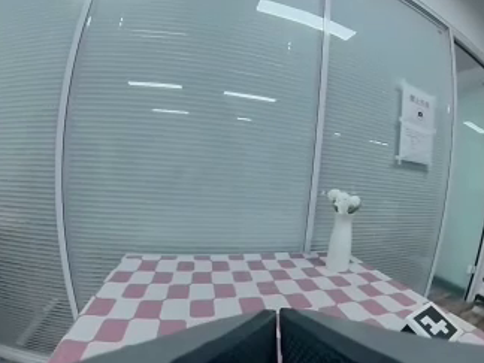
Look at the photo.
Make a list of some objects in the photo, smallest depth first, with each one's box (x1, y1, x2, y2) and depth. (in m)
white vase: [326, 212, 353, 273]; 0.830 m
white paper notice: [397, 82, 435, 166]; 1.177 m

